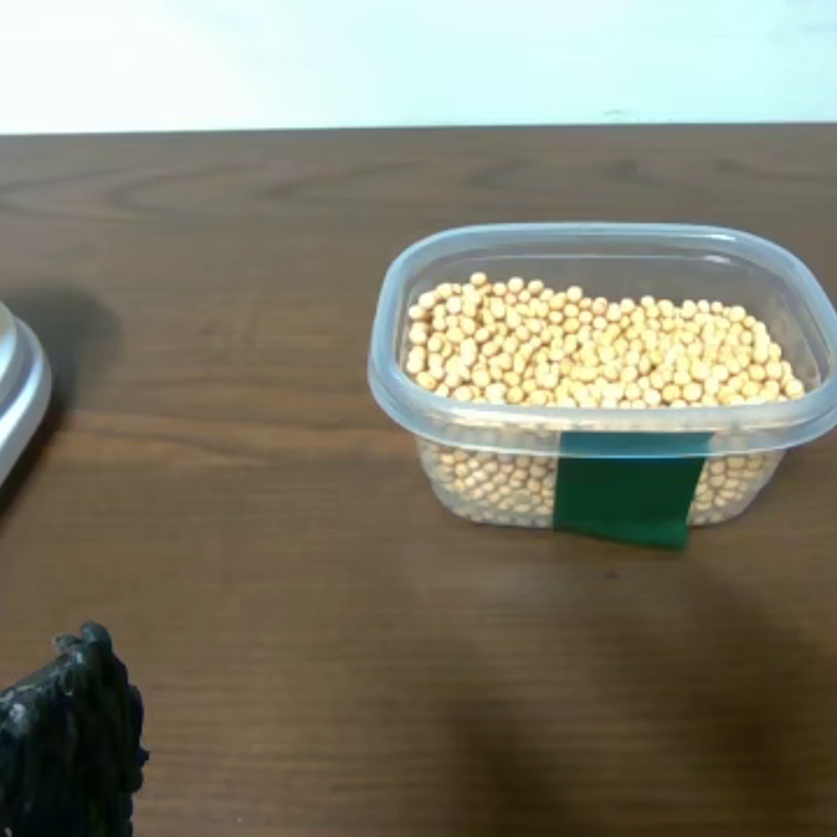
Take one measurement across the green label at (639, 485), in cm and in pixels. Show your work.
Actual size ~ 4.7 cm
Edges: (555, 476), (694, 491)
Size in pixels = sqrt((694 - 555)**2 + (491 - 476)**2) = 140 px
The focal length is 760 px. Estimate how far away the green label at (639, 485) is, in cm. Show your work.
Depth = focal length * actual size / size in pixels = 760 * 4.7 / 140 = 25.5 cm
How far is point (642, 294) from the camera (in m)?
0.31
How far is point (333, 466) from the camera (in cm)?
31.1
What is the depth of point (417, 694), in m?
0.24
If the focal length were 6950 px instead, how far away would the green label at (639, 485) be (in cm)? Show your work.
Depth = focal length * actual size / size in pixels = 6950 * 4.7 / 140 = 233.3 cm
